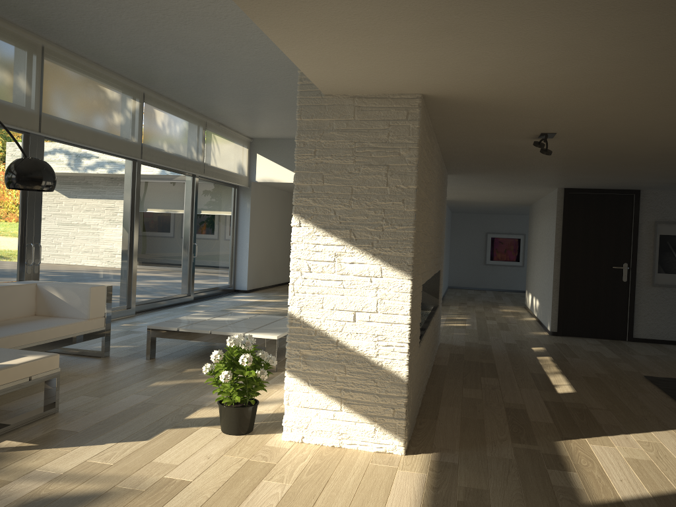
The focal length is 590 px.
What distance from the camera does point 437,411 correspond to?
4.02 m

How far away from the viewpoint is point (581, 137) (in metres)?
4.17

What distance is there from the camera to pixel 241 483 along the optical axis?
272 cm

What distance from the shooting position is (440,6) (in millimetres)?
1972

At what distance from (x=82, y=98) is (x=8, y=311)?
282 cm

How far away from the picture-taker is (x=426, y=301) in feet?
20.8

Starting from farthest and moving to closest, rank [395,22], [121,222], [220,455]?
[121,222] > [220,455] > [395,22]

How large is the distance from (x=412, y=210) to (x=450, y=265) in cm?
1226

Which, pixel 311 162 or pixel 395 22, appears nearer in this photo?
pixel 395 22

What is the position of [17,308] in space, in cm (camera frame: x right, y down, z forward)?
(-268, 52, 489)

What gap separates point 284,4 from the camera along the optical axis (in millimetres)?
2010

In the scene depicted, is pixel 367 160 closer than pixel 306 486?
No

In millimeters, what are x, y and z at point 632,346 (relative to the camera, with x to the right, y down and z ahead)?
(3602, 1228, 7170)

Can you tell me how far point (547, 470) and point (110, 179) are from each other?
6079 mm

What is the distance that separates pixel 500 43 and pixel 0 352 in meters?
3.32

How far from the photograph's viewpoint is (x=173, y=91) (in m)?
7.93

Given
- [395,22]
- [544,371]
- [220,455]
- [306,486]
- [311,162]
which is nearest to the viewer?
[395,22]

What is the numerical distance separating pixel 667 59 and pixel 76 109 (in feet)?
19.5

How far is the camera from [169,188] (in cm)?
885

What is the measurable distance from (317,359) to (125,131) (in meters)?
5.28

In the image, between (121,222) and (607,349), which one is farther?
(121,222)

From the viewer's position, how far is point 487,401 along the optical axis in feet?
14.3

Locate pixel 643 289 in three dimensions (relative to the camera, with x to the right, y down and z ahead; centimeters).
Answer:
(391, 56, 749)
